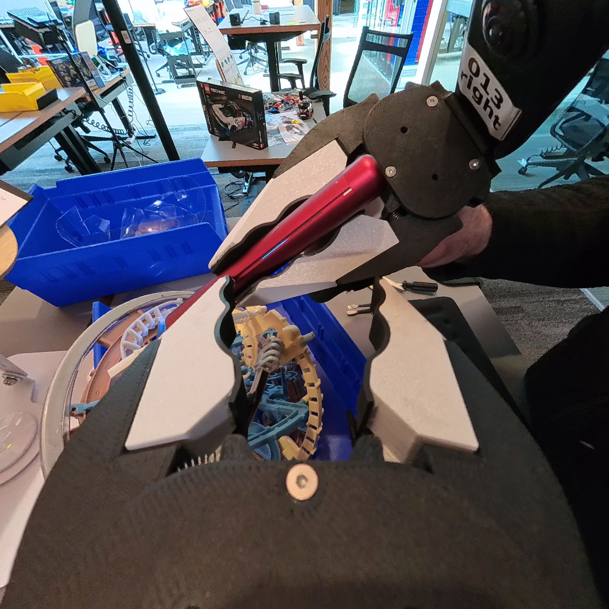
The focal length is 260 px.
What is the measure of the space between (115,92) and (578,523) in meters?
3.758

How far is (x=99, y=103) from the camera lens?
7.216 ft

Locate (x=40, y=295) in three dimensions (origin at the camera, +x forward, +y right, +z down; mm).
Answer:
(372, -384, -13)

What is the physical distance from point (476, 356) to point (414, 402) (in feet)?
0.977

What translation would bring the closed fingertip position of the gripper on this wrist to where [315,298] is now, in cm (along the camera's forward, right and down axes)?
(2.0, 0.7, 1.2)

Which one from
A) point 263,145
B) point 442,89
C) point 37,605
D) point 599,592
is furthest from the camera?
point 263,145

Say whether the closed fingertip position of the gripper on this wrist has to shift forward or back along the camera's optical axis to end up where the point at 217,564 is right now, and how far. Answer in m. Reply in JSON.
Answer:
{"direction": "back", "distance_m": 0.112}

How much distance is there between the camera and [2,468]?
262mm

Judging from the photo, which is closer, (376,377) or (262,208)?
(376,377)

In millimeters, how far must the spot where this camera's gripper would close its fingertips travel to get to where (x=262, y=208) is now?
46

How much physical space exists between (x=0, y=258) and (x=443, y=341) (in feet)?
1.189

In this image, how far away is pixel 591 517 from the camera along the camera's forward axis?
206 millimetres

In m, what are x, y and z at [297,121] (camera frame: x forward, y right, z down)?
(1.673, -0.045, -1.197)

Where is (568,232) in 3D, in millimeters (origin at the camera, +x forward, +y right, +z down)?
(198, 205, -56)

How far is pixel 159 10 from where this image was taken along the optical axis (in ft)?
12.883

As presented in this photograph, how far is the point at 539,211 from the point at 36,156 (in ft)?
15.402

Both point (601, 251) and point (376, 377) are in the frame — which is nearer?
point (376, 377)

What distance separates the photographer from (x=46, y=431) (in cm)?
14.0

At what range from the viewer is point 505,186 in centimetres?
235.1

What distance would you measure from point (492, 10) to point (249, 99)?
156.5cm

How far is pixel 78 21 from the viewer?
202.4 centimetres

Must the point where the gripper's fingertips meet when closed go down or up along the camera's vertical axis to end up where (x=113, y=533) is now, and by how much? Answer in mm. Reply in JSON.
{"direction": "down", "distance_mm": 54}

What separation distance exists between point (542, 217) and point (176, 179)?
1.770 feet

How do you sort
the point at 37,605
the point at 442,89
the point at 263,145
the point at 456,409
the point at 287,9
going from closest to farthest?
the point at 37,605, the point at 456,409, the point at 442,89, the point at 263,145, the point at 287,9

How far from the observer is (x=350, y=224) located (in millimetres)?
138

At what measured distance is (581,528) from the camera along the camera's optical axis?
0.692ft
